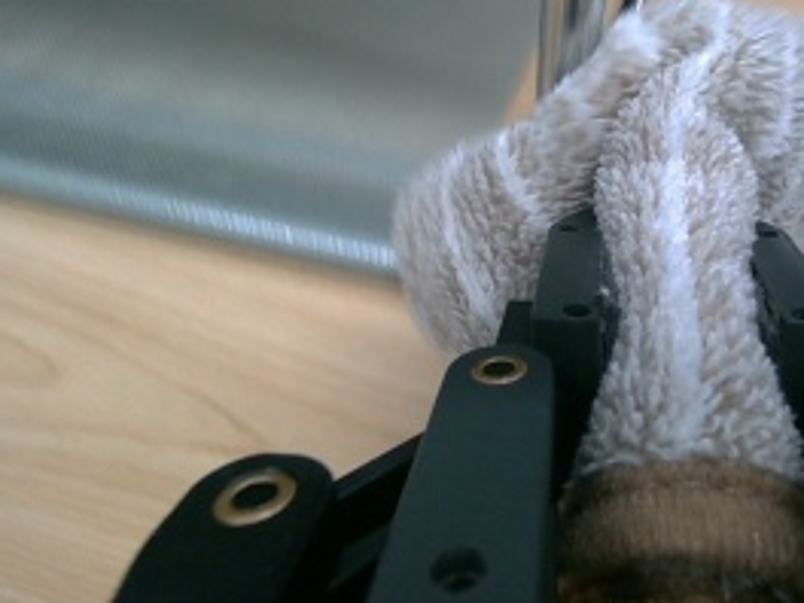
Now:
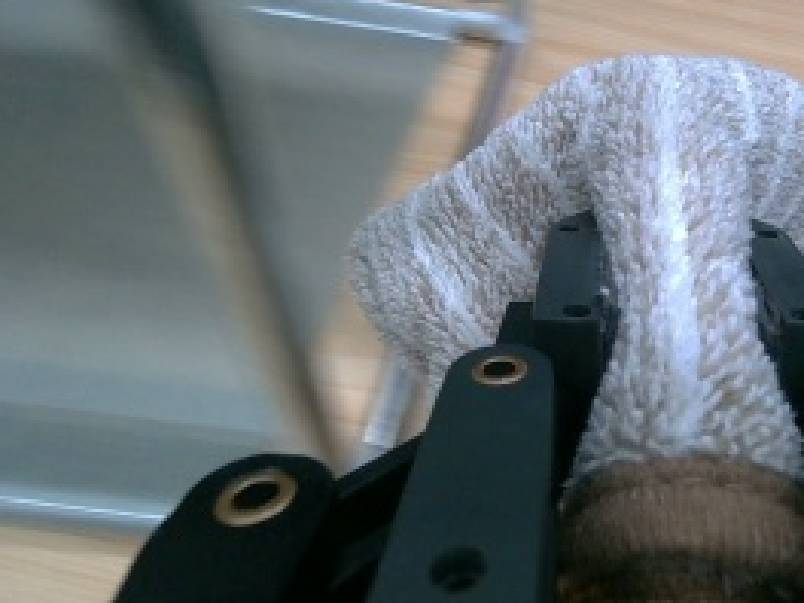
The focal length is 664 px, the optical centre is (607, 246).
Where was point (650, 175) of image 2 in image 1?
moved
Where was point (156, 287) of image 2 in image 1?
[329, 72]
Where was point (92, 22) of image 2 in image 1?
out of view
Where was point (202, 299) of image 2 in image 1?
[372, 85]
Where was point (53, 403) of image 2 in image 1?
[249, 156]
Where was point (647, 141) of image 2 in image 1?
moved
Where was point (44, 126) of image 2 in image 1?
out of view
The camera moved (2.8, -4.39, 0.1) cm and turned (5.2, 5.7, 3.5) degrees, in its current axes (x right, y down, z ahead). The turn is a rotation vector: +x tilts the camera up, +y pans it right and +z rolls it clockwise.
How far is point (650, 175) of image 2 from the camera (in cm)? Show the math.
In image 1: it moved, so can't triangulate
Depth by eye: about 10.8 cm
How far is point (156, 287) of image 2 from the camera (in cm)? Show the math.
In image 1: (329, 72)
Lens distortion: small
Without the rotation = (329, 72) rotated by (-5.2, -5.7, -3.5) degrees = (245, 148)
Parallax in y = 148 - 287 = -139 px
Pixels from centre = 148 - 246 = -98 px
Depth = (focal length * move down - pixels from centre * move ahead) / parallax = (664 * (-4.39) - (-98) * 0.1) / (-139) = (-2914.96 - (-9.8)) / (-139) = -2905.16 / (-139) = 20.9 cm
